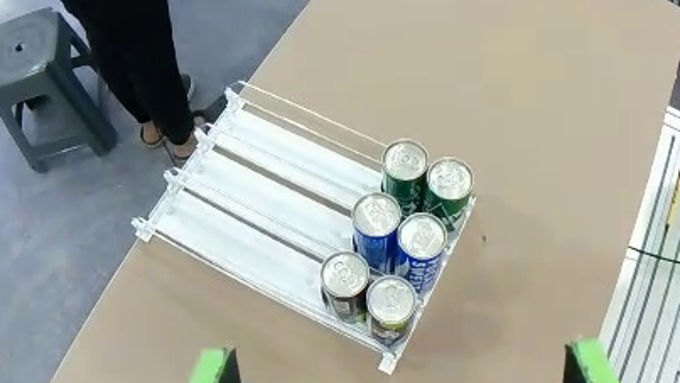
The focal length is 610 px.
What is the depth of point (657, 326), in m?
0.866
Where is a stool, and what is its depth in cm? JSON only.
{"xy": [32, 68], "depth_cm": 146.5}
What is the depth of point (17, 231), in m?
1.673
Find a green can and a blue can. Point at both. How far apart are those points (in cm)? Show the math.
Green can: pixel (404, 157), depth ~ 67.2 cm
Blue can: pixel (377, 213), depth ~ 63.7 cm
Difference across the image ~ 6.5 cm
Depth difference = 67.2 - 63.7 = 3.5 cm
Straight-line distance = sqrt(difference across the image**2 + depth difference**2) = sqrt(6.5**2 + 3.5**2) = 7.4 cm
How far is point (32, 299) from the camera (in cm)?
157.8
